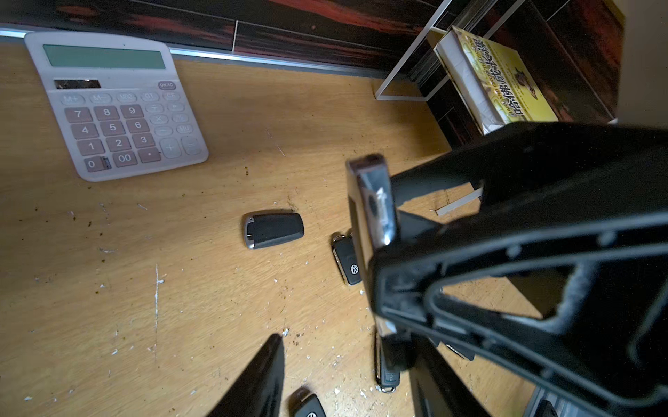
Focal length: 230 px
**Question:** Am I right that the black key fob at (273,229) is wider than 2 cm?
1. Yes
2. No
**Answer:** 1

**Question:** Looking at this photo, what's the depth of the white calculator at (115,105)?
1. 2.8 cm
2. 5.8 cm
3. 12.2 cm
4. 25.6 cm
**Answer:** 4

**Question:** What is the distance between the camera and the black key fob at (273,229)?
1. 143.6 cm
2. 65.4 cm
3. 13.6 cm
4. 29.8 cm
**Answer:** 4

